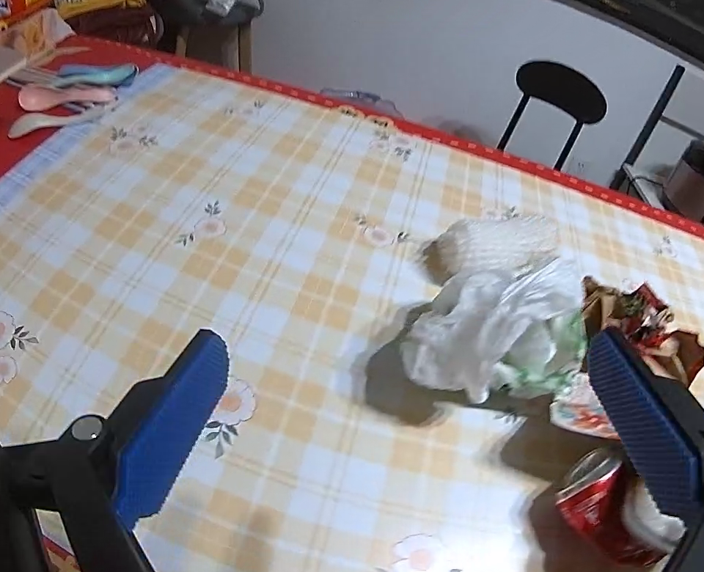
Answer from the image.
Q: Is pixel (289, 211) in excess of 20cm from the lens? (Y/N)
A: Y
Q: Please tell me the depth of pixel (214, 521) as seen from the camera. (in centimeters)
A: Around 25.4cm.
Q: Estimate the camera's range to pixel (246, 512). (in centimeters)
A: Somewhere near 26.3cm.
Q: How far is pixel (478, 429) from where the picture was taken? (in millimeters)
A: Depth: 330mm.
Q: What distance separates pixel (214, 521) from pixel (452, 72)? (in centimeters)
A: I get 132.3cm.
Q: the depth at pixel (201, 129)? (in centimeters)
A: Estimated at 51.5cm.
